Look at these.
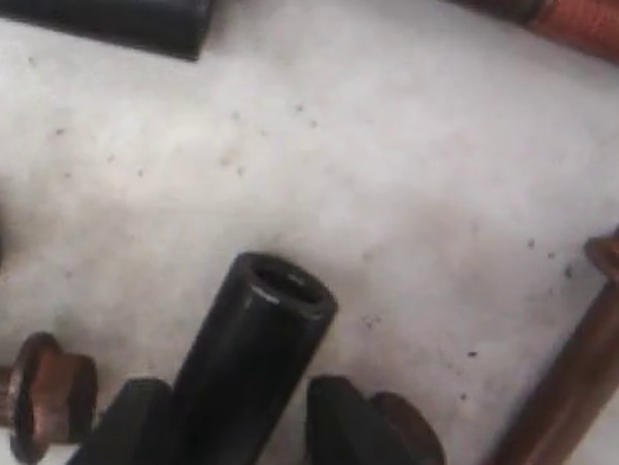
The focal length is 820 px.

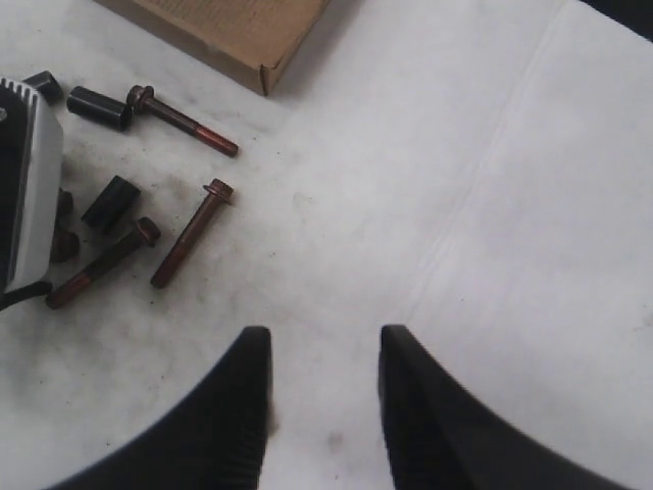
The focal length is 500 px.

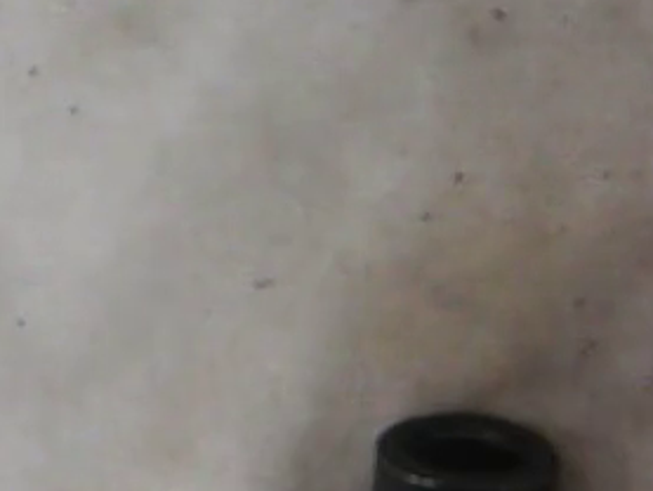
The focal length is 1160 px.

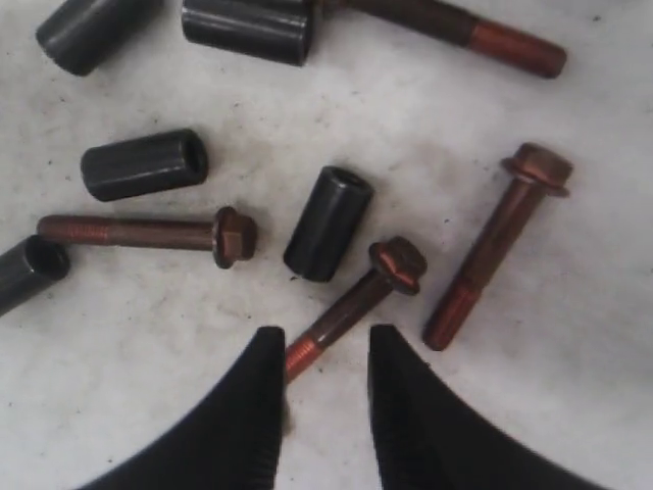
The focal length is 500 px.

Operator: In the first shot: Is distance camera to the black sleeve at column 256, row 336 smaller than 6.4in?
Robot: yes
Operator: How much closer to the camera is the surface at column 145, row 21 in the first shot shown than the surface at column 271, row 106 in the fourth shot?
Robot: 1.9in
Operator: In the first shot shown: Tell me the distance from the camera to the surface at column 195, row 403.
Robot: roughly 5.0in
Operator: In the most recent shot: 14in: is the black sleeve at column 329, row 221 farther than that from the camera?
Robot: no
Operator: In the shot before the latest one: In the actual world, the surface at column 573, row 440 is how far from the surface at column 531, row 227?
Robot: roughly 0.9in
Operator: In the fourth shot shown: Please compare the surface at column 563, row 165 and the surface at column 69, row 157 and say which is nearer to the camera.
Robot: the surface at column 563, row 165
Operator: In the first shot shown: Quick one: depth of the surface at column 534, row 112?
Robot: roughly 5.1in
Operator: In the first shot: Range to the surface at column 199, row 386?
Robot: roughly 4.9in
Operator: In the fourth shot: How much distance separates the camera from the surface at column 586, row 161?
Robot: roughly 6.0in
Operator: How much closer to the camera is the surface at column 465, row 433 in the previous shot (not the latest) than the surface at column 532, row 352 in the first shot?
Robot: 1.0in
